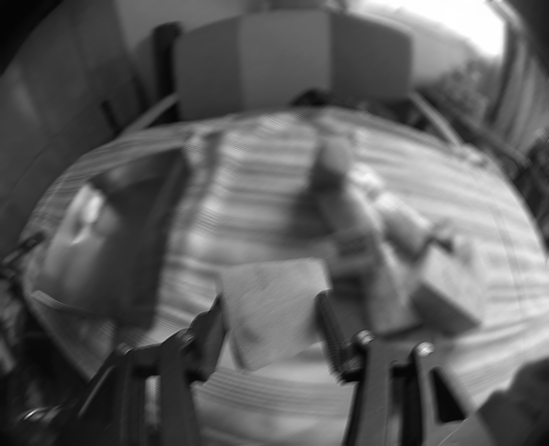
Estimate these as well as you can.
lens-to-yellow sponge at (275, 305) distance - 4 inches
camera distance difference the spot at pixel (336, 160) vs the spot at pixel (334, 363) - 6 inches
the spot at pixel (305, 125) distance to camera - 16 inches
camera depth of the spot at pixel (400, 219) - 9 inches
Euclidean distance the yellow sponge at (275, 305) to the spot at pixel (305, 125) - 16 inches
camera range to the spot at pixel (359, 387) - 2 inches
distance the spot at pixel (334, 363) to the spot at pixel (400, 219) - 9 inches
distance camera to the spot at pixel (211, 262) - 9 inches
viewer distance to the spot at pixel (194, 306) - 8 inches
